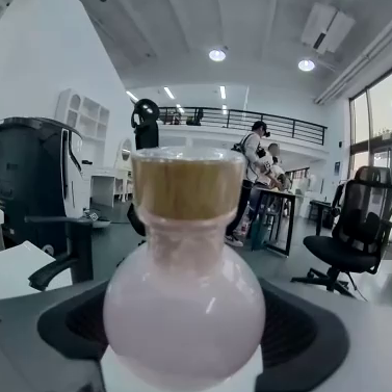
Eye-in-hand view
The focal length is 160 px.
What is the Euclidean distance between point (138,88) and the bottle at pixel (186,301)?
Roughly 24.2ft
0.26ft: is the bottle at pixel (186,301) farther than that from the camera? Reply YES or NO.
NO
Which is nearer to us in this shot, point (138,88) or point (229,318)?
Point (229,318)
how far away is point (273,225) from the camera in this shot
Roughly 7.4ft
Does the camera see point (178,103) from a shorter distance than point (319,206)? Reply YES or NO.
NO
